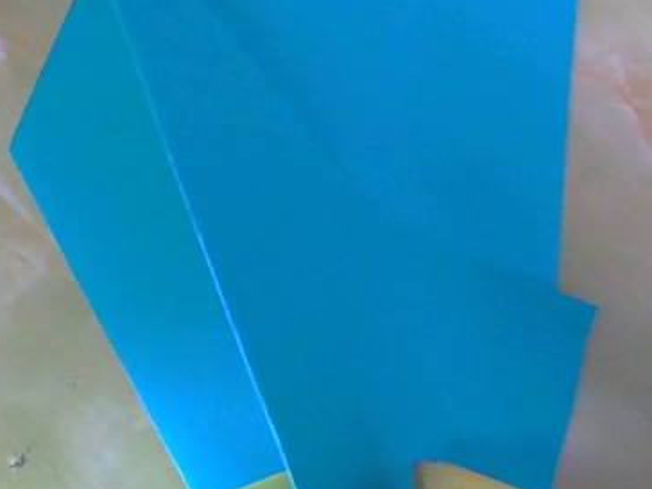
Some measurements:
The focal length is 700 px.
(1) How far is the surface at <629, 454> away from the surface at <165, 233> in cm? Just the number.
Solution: 8.4
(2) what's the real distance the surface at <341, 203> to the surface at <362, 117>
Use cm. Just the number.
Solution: 1.8
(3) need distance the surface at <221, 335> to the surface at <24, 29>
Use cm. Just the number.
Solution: 7.4
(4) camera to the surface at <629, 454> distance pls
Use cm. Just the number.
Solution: 11.2
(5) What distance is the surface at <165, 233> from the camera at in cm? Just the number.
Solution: 11.7
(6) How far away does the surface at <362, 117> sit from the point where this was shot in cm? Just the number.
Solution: 12.2
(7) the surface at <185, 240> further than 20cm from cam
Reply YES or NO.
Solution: NO
